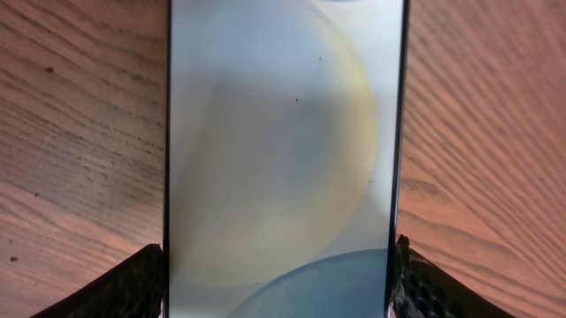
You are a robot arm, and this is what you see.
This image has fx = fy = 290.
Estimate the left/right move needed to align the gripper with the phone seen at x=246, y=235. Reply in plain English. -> Seen from the wrist camera, the phone seen at x=246, y=235 is offset from the fingertips by 0.011 meters left.
